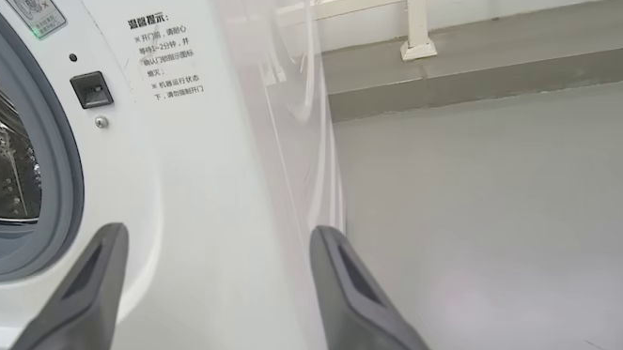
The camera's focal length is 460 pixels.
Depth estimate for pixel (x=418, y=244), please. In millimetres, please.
724 mm.
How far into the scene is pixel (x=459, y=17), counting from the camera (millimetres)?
Depth: 1109 mm.
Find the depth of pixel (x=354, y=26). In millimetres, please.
The camera is 1083 mm from pixel (x=354, y=26).
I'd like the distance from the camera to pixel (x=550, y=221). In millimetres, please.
I'd say 724 mm.
